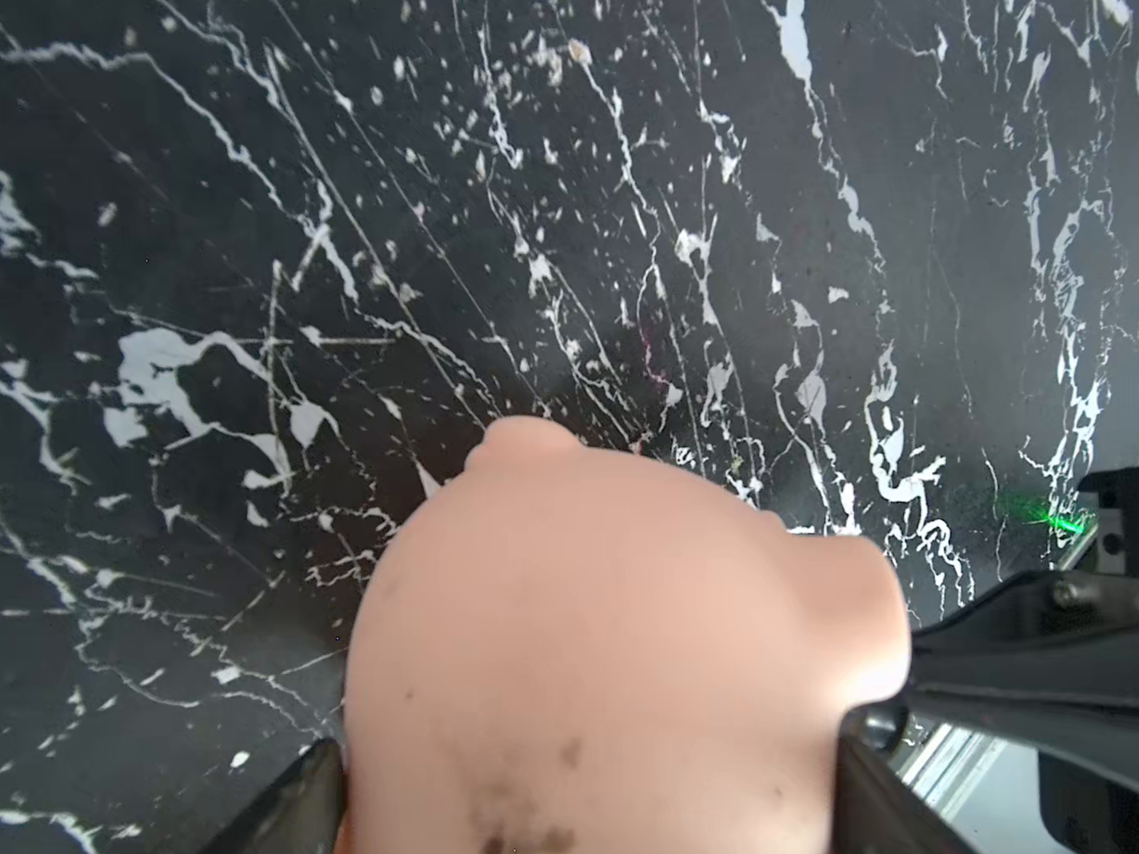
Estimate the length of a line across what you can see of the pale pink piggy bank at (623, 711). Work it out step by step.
Real size ≈ 7.7 cm
Edges: (346, 676), (836, 738)
Size in pixels = √((836 - 346)² + (738 - 676)²) = 494 px
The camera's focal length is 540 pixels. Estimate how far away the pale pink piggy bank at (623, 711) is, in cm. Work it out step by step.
Distance = focal length × real size / size in pixels = 540 × 7.7 / 494 = 8.4 cm
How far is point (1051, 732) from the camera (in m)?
0.106
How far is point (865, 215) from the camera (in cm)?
18.9
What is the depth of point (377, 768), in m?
0.080
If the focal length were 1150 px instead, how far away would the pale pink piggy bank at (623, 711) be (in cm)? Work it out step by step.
Distance = focal length × real size / size in pixels = 1150 × 7.7 / 494 = 17.9 cm
